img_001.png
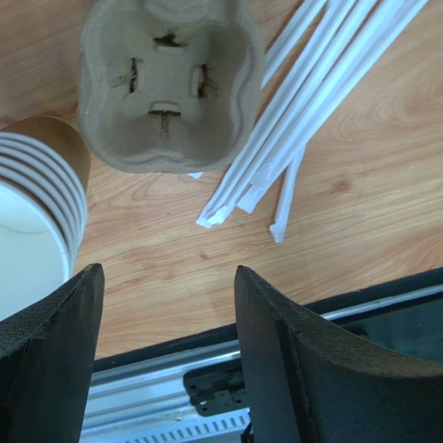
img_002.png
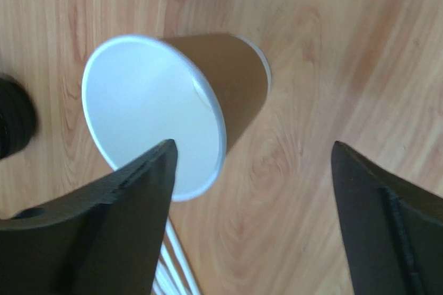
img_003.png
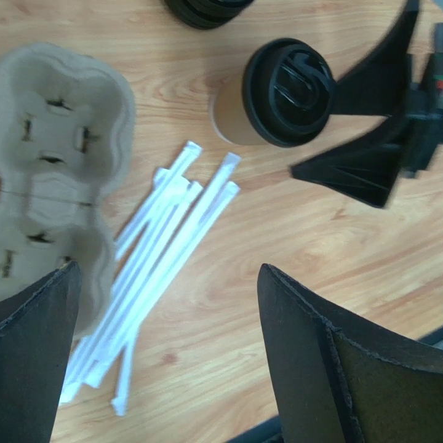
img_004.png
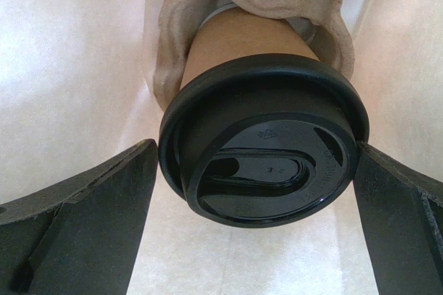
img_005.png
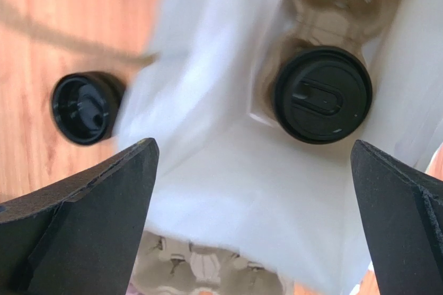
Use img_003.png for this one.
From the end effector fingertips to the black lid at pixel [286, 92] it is 228 mm.
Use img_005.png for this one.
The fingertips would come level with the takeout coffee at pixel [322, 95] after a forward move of 113 mm.
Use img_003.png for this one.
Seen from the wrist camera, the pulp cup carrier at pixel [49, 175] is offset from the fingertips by 88 mm to the left.
